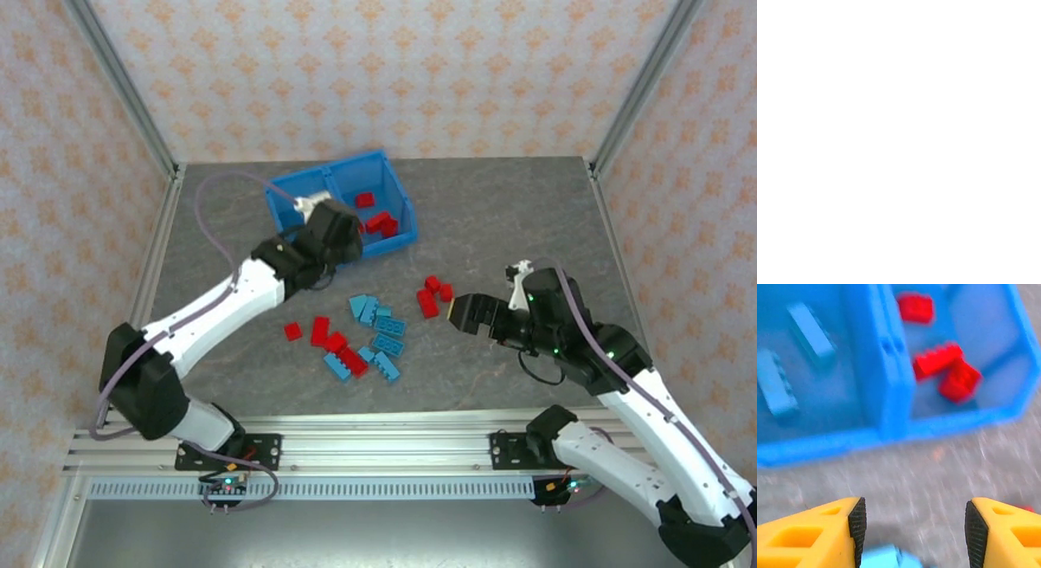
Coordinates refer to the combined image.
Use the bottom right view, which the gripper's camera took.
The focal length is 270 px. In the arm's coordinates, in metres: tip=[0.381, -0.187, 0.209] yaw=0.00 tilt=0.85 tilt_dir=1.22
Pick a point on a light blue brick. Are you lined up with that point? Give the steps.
Light blue brick: pixel (892, 562)
Spot straight below the gripper: (847, 506)
Offset right in the picture: about 0.039 m
Offset up in the picture: about -0.048 m
Picture right, in the arm's axes = (cos(yaw), sin(yaw)) = (cos(0.00), sin(0.00)) = (1.000, 0.000)
Picture up, in the arm's axes = (-sin(yaw), cos(yaw)) = (0.000, 1.000)
Move = offset right * picture right + offset up * picture up = 0.039 * (1.000, 0.000) + (-0.048) * (0.000, 1.000) = (0.039, -0.048) m
New position = tip + move = (0.381, -0.187) + (0.039, -0.048) = (0.420, -0.235) m
Length of the move = sqrt(0.039^2 + (-0.048)^2) = 0.062 m
Lined up (within 0.02 m)? 0.062 >= 0.02, so no
